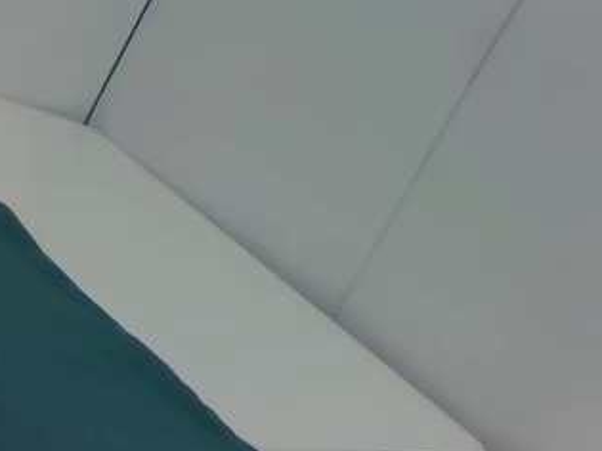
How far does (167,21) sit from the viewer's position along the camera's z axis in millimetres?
1210

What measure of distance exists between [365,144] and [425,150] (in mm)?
60

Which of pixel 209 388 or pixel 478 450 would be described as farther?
pixel 478 450

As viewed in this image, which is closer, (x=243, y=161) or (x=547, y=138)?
(x=547, y=138)

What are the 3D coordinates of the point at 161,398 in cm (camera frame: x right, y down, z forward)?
(-7.9, 9.8, 66.1)

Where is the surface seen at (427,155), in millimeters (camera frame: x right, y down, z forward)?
(111, -62, 1034)

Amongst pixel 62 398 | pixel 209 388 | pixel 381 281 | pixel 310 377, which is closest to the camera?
pixel 62 398

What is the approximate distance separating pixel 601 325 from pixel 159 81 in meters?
0.52

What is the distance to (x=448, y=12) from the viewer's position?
3.399 ft

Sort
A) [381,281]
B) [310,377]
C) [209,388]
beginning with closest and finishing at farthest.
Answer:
[209,388] < [310,377] < [381,281]

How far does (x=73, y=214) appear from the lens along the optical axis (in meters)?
0.91

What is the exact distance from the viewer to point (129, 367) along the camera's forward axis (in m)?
0.68

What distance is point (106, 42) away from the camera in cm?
121.1

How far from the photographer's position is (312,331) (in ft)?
3.23

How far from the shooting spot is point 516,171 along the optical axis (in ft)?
3.23

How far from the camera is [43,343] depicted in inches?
25.29

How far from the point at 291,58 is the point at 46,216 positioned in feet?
1.14

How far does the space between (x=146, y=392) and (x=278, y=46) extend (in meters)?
0.55

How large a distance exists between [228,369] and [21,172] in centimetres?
27.5

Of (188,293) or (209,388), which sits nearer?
(209,388)

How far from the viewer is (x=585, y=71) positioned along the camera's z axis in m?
0.96

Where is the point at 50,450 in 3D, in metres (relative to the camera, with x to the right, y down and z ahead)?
(-0.116, 0.104, 0.536)

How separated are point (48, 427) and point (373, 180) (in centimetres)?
55.5
